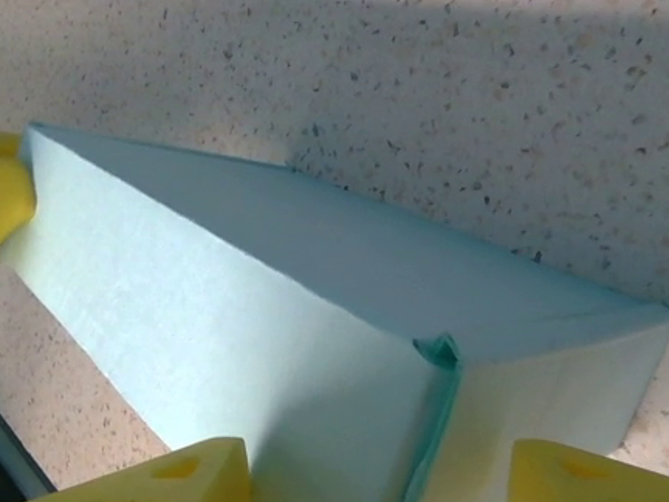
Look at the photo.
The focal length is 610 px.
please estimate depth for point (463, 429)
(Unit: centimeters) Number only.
8.0
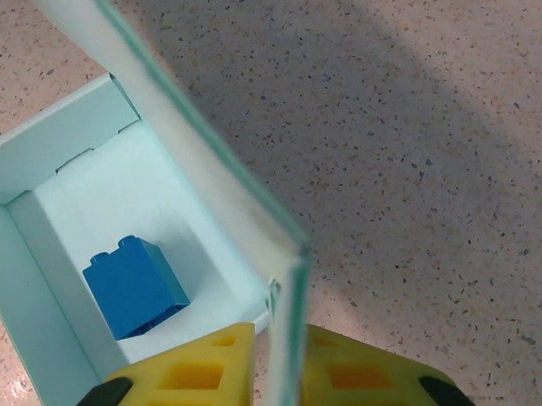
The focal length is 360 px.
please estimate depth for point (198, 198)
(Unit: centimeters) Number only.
21.3
